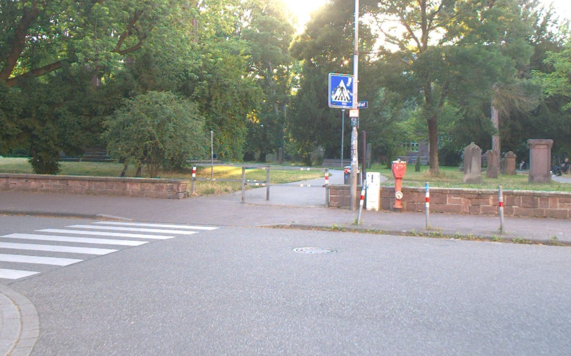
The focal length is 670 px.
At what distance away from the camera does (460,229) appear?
13.7 metres

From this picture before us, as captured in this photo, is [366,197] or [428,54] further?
[428,54]

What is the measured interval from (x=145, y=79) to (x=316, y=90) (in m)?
38.1

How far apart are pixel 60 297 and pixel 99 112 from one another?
1685 cm

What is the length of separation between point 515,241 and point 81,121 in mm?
16234

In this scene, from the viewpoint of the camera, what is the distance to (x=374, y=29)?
3388cm

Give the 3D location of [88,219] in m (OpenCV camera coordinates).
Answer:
(-4.51, 0.89, 15.32)

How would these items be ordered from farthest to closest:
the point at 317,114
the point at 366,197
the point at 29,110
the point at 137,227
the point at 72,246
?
the point at 317,114
the point at 29,110
the point at 366,197
the point at 137,227
the point at 72,246

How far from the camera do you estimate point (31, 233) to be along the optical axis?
1241 centimetres

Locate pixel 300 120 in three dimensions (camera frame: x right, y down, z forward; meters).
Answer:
(1.34, -4.97, 60.86)

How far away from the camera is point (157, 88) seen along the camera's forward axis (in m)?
23.4

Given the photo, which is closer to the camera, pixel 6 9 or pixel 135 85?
pixel 135 85

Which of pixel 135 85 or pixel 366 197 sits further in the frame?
pixel 135 85

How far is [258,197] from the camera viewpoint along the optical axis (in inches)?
764

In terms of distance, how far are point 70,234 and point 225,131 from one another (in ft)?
64.7

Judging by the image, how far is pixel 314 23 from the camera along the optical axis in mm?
35073

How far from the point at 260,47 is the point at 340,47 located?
4576cm

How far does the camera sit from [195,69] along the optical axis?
30.1 m

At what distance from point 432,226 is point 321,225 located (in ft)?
7.63

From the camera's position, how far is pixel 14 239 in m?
11.6

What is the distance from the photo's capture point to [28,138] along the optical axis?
23351 mm

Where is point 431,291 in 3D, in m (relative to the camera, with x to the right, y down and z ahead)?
(1.58, 1.17, 7.35)

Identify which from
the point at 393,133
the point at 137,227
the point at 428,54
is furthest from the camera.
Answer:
the point at 393,133
